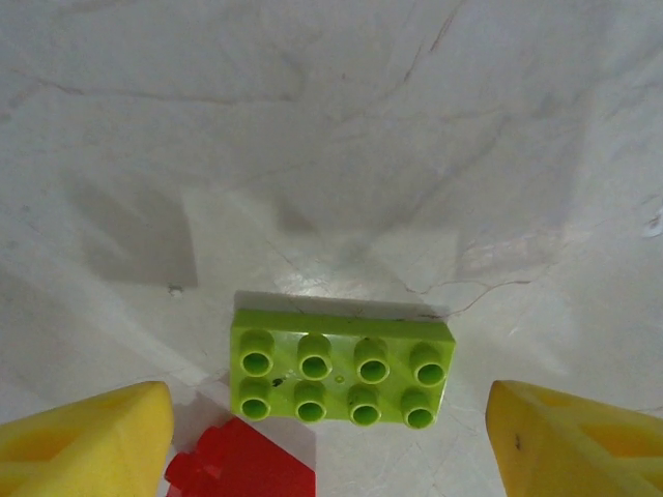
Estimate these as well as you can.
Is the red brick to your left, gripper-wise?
yep
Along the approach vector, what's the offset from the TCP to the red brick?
13 mm
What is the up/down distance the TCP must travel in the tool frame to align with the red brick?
down: 41 mm
